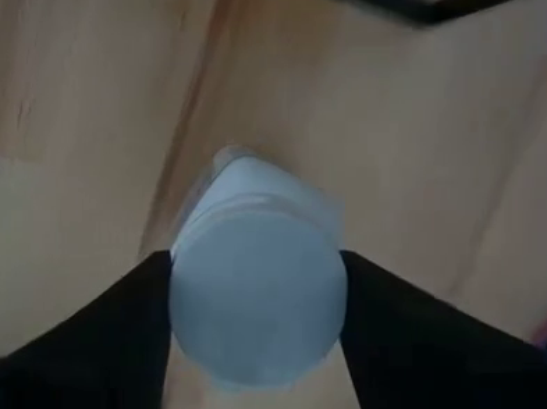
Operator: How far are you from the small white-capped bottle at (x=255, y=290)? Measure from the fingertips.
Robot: The fingertips are 15 mm from the small white-capped bottle at (x=255, y=290).
